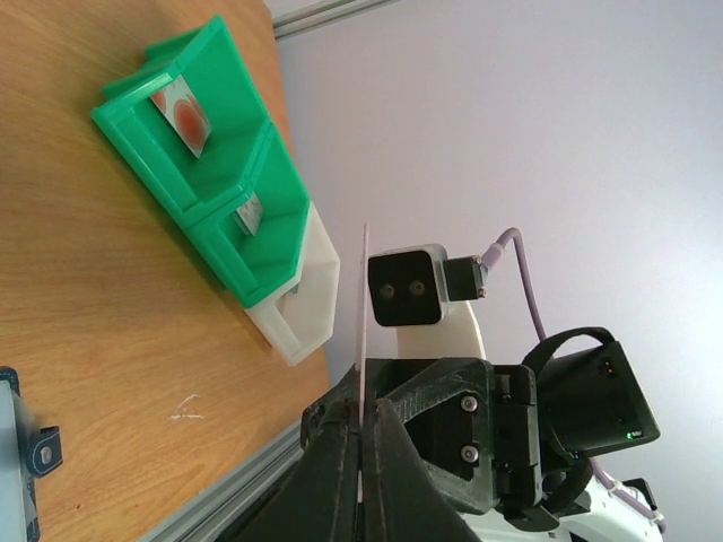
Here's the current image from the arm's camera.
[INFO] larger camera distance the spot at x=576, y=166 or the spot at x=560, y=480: The spot at x=576, y=166
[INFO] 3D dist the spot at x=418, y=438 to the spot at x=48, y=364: 243 mm
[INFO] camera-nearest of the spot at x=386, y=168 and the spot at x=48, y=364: The spot at x=48, y=364
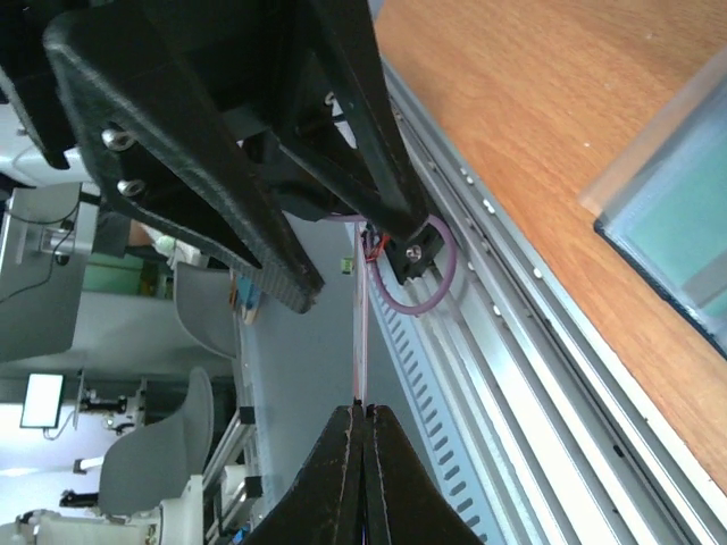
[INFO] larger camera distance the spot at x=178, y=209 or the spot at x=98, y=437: The spot at x=98, y=437
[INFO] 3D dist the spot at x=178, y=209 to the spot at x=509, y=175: 244 mm
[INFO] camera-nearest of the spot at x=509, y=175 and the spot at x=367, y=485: The spot at x=367, y=485
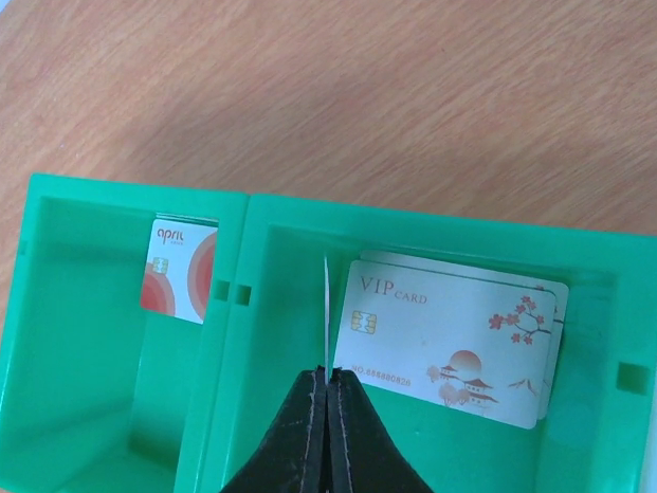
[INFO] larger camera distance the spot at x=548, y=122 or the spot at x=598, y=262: The spot at x=548, y=122
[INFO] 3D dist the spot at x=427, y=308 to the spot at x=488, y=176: 67 mm
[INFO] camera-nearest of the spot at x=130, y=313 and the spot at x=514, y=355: The spot at x=514, y=355
